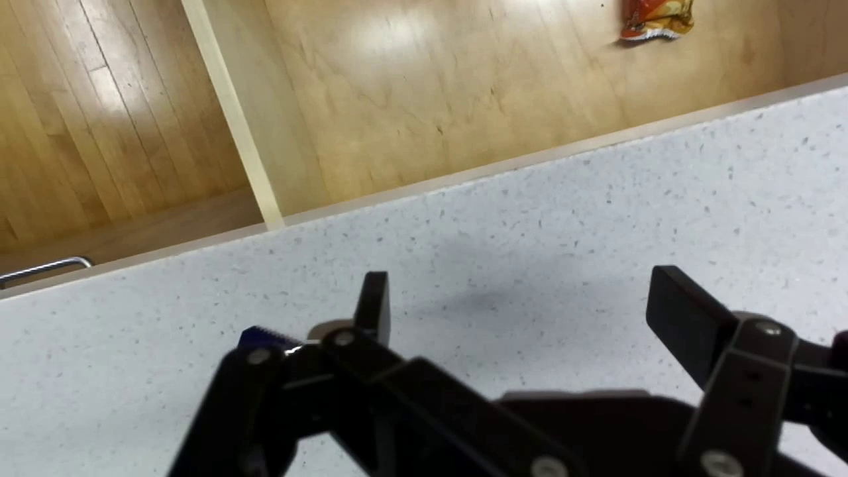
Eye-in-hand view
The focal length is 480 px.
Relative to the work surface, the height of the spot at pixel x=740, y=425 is 154 mm.
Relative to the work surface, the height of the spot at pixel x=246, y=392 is 148 mm.
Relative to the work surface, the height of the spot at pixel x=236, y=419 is 156 mm.
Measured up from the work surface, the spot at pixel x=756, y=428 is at 155 mm.
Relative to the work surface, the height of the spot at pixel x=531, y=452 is 163 mm.
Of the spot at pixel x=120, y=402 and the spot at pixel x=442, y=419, the spot at pixel x=442, y=419 is higher.
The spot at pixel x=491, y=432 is 159 mm above the work surface.
